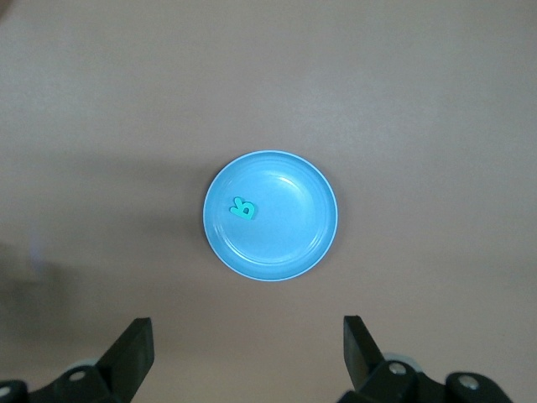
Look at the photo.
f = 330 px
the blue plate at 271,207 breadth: 19.5 centimeters.
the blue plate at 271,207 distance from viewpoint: 49.2 centimeters.
